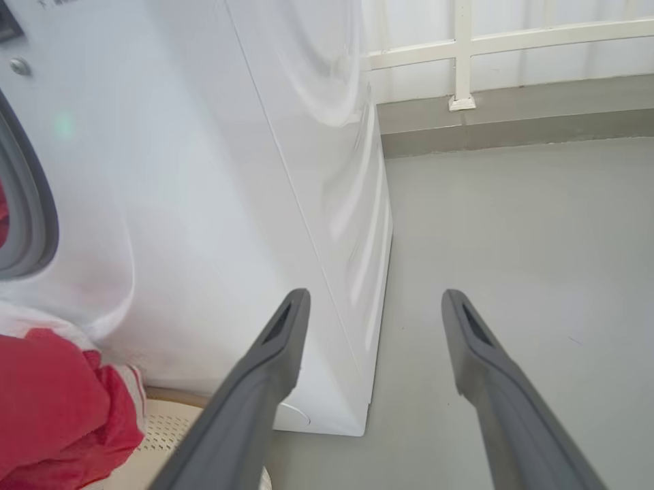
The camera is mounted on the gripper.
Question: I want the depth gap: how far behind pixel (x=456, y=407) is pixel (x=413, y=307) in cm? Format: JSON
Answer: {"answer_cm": 13.4}

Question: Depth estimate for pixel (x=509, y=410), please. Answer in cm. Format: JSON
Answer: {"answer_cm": 5.8}

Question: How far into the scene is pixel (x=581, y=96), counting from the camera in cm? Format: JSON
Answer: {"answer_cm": 80.1}

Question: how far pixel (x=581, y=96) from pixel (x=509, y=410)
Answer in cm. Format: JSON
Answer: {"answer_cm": 107.3}

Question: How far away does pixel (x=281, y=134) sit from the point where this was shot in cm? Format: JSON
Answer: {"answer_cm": 21.0}

